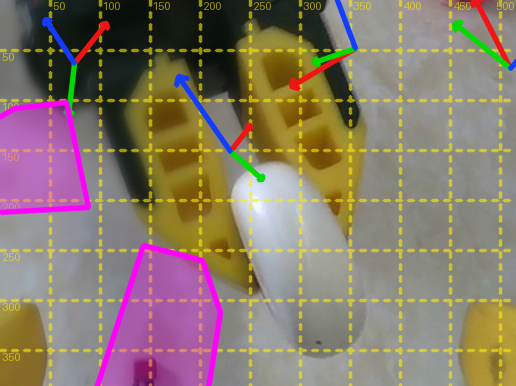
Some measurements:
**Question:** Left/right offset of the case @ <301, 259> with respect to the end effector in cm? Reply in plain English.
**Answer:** The side offset from the fingertips to the case @ <301, 259> works out to 1.0 centimeters right.

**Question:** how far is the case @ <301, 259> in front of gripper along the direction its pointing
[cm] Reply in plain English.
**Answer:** The axial distance from the jaws to the case @ <301, 259> is 3.0 centimeters.

